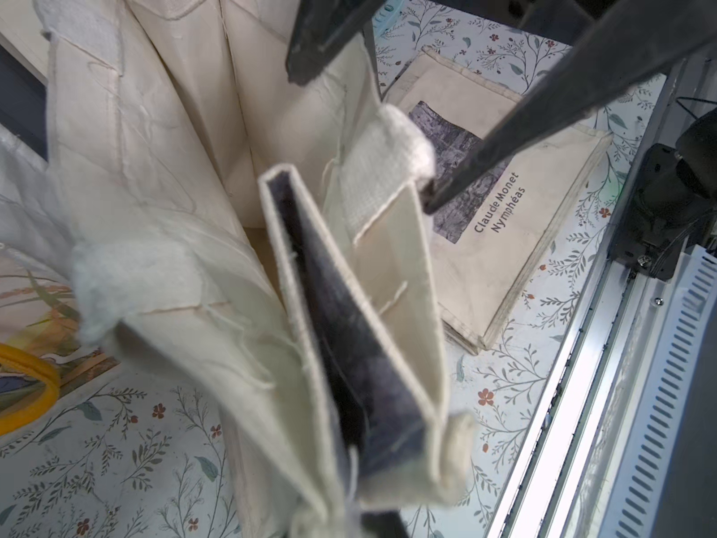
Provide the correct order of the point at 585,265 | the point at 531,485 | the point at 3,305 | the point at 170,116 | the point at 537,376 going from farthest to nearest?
the point at 585,265 → the point at 537,376 → the point at 531,485 → the point at 3,305 → the point at 170,116

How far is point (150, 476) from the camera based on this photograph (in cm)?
34.0

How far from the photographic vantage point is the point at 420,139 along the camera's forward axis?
8.5 cm

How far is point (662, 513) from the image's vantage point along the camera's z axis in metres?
0.320

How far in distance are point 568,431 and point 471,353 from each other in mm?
124

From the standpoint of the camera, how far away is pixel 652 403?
1.167 ft

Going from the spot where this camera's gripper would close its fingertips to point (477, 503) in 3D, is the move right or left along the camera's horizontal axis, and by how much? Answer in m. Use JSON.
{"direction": "right", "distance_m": 0.129}

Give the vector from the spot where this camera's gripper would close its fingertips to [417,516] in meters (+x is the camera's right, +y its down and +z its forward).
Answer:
(0.066, 0.195, 0.227)

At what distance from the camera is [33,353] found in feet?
0.910

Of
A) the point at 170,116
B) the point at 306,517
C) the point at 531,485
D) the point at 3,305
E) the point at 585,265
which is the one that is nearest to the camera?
the point at 306,517

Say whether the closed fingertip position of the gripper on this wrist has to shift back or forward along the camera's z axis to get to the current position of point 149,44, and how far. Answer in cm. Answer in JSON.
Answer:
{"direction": "forward", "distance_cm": 7.2}

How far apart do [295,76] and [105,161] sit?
0.080 metres

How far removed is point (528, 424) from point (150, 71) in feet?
1.475

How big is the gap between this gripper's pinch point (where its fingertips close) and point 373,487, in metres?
0.041

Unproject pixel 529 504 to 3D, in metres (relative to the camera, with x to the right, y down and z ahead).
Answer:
(0.178, 0.231, 0.326)

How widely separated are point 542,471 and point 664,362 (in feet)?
0.629

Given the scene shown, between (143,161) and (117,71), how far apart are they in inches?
2.11

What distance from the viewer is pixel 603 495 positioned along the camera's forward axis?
327 mm

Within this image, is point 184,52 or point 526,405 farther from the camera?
point 526,405

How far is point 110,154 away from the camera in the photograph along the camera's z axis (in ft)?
0.380

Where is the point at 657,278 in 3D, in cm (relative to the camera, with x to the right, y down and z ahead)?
(37.5, 1.1, 39.8)

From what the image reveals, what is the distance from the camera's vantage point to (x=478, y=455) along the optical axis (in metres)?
0.342

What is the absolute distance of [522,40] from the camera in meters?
0.563

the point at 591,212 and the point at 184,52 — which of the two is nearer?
the point at 184,52

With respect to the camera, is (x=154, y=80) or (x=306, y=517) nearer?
(x=306, y=517)

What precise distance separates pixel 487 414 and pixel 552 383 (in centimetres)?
8.6

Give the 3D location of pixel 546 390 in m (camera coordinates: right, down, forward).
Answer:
(0.219, 0.133, 0.364)
